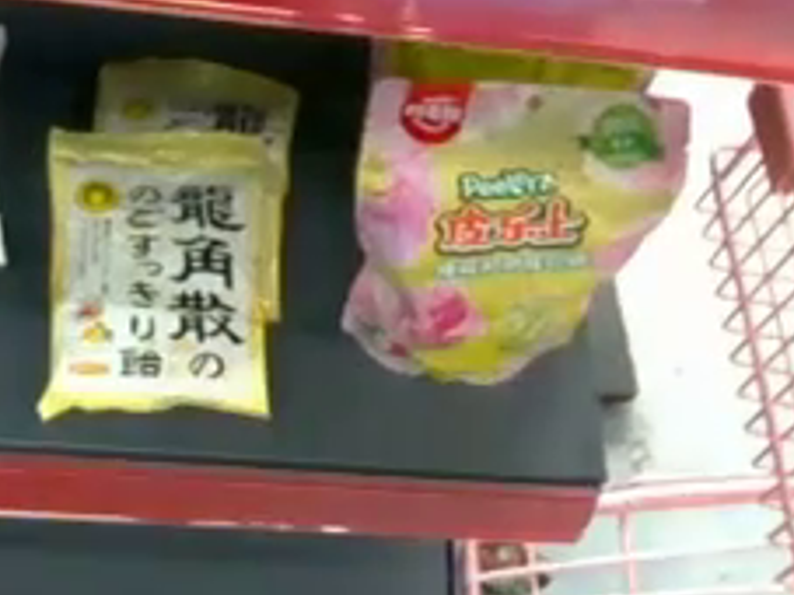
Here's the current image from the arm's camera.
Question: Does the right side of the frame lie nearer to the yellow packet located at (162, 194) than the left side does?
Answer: No.

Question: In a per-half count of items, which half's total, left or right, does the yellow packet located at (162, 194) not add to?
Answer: Right.

